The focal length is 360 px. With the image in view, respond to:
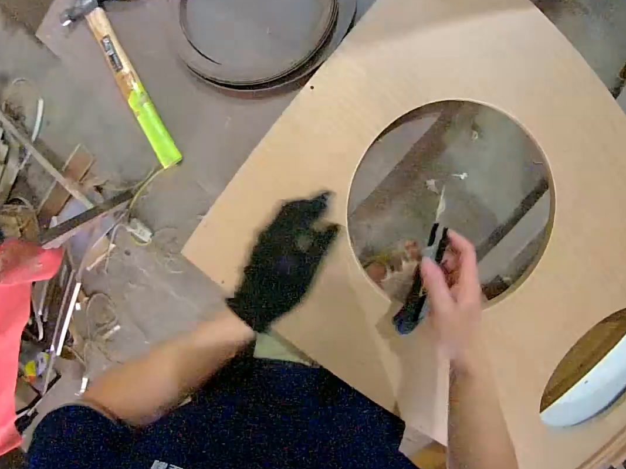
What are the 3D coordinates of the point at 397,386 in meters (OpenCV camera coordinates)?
(0.136, 0.246, 0.536)

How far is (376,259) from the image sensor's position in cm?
129.2

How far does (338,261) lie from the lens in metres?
0.48

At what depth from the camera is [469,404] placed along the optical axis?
0.37m

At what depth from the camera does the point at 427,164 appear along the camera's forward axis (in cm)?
121.3

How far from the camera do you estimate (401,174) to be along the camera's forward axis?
1195mm

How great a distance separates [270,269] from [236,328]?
74 millimetres

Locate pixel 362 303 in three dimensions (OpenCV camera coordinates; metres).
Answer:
(0.068, 0.097, 0.494)

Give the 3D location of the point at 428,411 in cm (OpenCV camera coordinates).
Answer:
(20.0, 30.6, 54.6)

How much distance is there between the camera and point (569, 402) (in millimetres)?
521

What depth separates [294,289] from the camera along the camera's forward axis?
0.39m

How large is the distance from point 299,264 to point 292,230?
1.47 inches

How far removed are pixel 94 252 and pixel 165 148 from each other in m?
1.18

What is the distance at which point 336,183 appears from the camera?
1.526 feet

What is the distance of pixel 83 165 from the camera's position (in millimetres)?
1230
